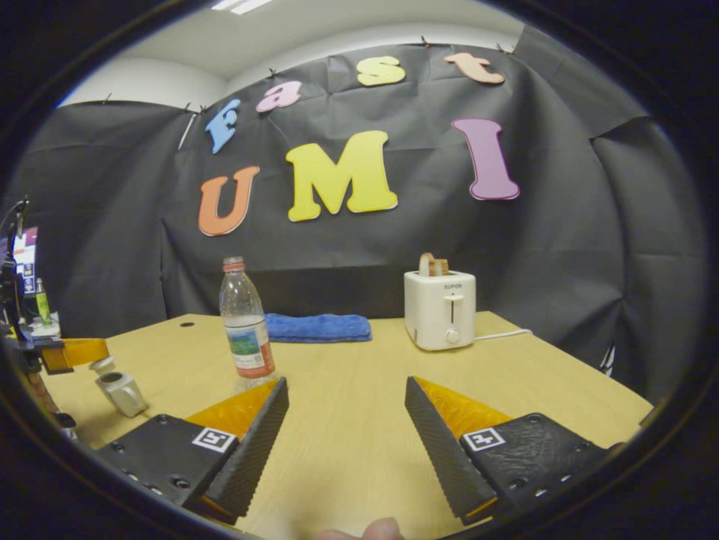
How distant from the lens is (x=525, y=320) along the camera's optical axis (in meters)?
0.551

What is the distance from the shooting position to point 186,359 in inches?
15.71

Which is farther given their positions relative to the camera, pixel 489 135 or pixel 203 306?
pixel 203 306

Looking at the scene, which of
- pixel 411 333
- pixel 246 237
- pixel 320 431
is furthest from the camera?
pixel 246 237

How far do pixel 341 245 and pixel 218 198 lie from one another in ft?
2.101

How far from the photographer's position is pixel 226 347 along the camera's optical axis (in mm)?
489

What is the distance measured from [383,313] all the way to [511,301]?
0.379 meters

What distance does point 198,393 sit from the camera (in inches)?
10.72

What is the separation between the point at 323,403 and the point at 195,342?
0.455m

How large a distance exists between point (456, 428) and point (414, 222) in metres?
0.604

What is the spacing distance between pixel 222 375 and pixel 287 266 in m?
0.460

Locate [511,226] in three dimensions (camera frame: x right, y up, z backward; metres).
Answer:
(0.404, 0.132, -0.541)

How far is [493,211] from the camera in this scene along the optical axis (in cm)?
54.8

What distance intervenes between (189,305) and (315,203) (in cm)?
77.3

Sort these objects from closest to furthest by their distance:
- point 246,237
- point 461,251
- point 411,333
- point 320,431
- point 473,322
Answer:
point 320,431 → point 473,322 → point 411,333 → point 461,251 → point 246,237

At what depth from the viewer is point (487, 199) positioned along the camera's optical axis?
0.544 m

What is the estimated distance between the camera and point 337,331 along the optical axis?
558mm

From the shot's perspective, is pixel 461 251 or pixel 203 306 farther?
pixel 203 306

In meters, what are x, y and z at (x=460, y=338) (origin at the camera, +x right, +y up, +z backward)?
(0.194, -0.147, -0.416)

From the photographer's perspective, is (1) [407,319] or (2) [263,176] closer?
(1) [407,319]

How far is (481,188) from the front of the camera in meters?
0.542

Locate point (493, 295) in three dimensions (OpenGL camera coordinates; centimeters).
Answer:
(37.8, -7.9, -59.8)

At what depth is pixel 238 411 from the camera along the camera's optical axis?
91mm
